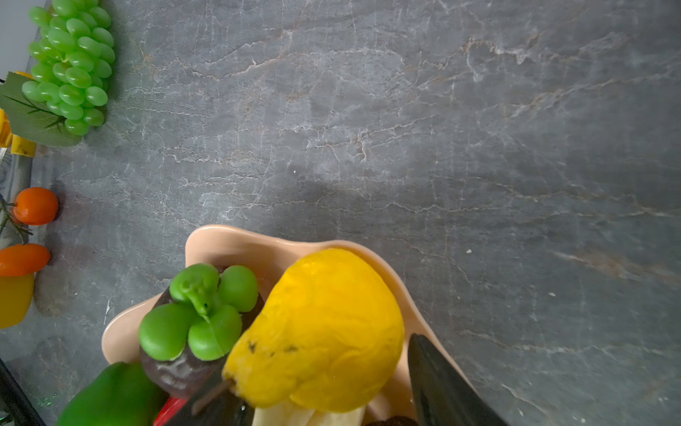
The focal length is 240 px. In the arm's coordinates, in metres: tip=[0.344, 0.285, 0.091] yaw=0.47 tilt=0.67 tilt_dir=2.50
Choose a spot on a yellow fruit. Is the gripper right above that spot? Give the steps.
Yellow fruit: pixel (317, 351)
Spot straight below the gripper: (330, 347)
Error right in the image ≈ 0.006 m (measured parallel to the ground, though from here the point appears left of the landing spot)
Error up in the image ≈ 0.009 m
Image right, in the arm's axes = (cos(yaw), sin(yaw)) = (cos(0.47), sin(0.47)) = (0.892, 0.453)
Image up, in the arm's axes = (-sin(yaw), cos(yaw)) = (-0.453, 0.892)
Move = error right · image right + error up · image up = 0.006 · (0.892, 0.453) + 0.009 · (-0.453, 0.892) = (0.001, 0.011) m
New position = tip + move = (0.344, 0.285) + (0.001, 0.011) = (0.345, 0.296) m
Length of the move = √(0.001² + 0.011²) = 0.011 m
Lined up (within 0.02 m)? 0.011 < 0.02, so yes
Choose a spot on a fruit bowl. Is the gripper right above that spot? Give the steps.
Fruit bowl: pixel (218, 244)
Spot straight below the gripper: (330, 347)
Error right in the image ≈ -0.074 m
Error up in the image ≈ 0.038 m
Image right, in the arm's axes = (cos(yaw), sin(yaw)) = (cos(0.47), sin(0.47)) = (0.892, 0.453)
Image up, in the arm's axes = (-sin(yaw), cos(yaw)) = (-0.453, 0.892)
Move = error right · image right + error up · image up = -0.074 · (0.892, 0.453) + 0.038 · (-0.453, 0.892) = (-0.083, 0.000) m
New position = tip + move = (0.344, 0.285) + (-0.083, 0.000) = (0.261, 0.285) m
Length of the move = √((-0.083)² + 0.000²) = 0.083 m
Lined up (within 0.02 m)? 0.083 ≥ 0.02, so no
